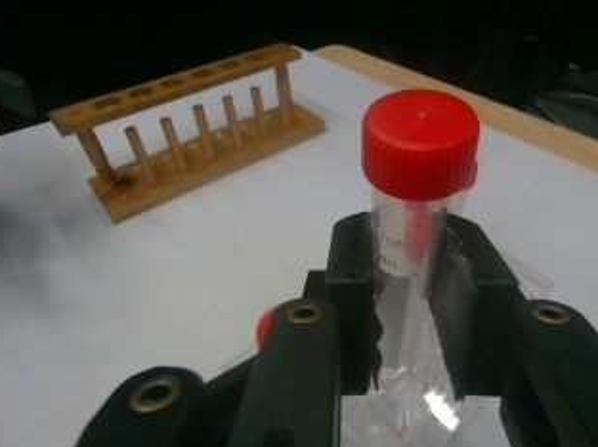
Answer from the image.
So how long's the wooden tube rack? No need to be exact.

0.20m

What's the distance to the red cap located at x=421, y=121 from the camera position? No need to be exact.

0.06m

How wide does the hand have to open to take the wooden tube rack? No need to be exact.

0.10m

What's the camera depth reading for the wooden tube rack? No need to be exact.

0.39m

